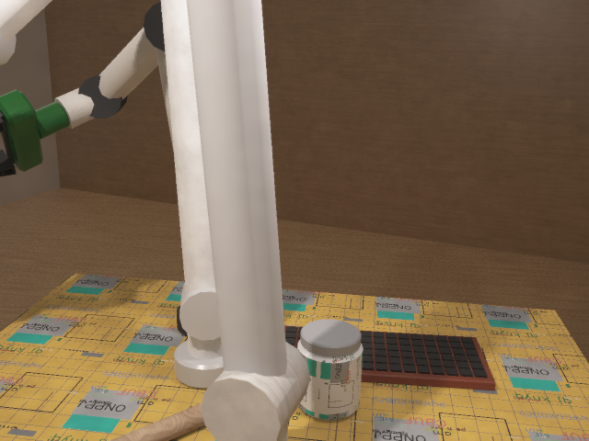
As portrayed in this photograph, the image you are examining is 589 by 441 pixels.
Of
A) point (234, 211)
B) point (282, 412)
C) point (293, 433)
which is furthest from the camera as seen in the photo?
point (293, 433)

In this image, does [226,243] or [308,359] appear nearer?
[226,243]

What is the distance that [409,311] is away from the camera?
3.474 ft

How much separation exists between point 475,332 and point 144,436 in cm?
55.5

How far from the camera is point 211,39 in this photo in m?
0.486

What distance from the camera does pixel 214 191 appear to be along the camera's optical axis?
1.718ft

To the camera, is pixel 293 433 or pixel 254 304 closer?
pixel 254 304

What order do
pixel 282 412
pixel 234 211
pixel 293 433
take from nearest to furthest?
pixel 234 211, pixel 282 412, pixel 293 433

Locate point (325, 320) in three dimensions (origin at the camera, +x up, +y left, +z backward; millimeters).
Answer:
(-128, -39, -790)

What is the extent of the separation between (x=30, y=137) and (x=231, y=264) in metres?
0.505

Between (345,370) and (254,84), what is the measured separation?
38.2 cm

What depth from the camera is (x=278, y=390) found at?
0.560 meters

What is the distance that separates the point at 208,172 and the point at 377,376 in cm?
44.2

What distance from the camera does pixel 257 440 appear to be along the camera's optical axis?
1.841ft

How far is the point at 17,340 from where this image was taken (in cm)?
92.9

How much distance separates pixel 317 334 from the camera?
75.1 cm

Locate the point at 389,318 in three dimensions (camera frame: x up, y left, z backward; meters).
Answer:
(-0.164, -0.159, -1.033)

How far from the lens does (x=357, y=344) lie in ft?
2.432

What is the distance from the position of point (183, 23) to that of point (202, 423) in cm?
46.2

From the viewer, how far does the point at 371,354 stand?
88.1 cm

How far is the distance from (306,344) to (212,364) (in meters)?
0.147

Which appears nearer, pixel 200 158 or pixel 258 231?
pixel 258 231

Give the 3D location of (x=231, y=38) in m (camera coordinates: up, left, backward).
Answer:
(0.143, 0.049, -0.484)
